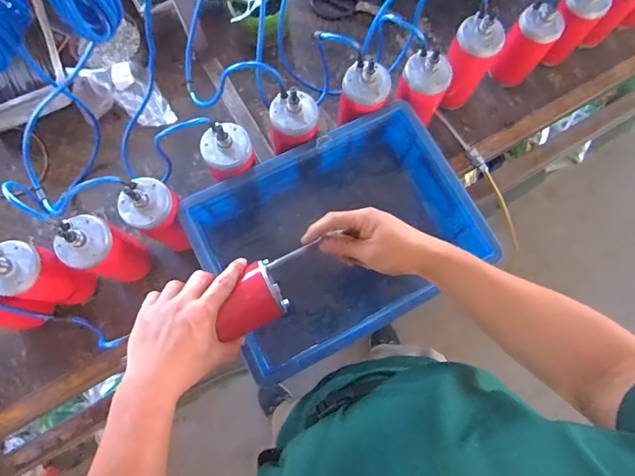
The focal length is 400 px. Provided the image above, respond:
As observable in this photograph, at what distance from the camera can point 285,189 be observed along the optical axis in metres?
0.647

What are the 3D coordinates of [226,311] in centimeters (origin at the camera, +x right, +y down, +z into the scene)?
(-13.9, 11.2, 60.4)

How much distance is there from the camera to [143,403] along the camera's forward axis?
0.385m

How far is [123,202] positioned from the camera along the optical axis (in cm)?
56.3

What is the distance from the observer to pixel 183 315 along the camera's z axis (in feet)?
1.444

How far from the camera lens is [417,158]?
2.158ft

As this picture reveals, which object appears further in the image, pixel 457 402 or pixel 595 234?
pixel 595 234

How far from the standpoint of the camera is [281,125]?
1.964ft

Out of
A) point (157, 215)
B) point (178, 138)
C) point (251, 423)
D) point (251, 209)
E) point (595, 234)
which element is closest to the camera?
point (157, 215)

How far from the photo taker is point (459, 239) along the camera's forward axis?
0.659m

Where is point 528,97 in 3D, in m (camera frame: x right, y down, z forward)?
(0.423, -0.281, 0.796)

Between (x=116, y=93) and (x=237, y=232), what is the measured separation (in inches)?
15.28

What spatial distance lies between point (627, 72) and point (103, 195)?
3.651 ft

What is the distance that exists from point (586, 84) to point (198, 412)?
148.1 cm

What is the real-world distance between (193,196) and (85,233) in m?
0.151

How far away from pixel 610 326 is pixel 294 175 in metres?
0.455

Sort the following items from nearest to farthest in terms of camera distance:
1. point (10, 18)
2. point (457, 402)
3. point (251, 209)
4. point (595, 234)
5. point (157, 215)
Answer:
1. point (457, 402)
2. point (10, 18)
3. point (157, 215)
4. point (251, 209)
5. point (595, 234)

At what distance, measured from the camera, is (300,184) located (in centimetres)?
65.1

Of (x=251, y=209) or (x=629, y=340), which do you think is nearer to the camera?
(x=629, y=340)

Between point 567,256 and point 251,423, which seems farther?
point 567,256

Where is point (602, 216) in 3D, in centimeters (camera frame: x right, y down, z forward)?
(114.8, -8.5, 160.2)

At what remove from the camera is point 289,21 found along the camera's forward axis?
0.821 m

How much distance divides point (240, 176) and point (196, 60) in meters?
0.340
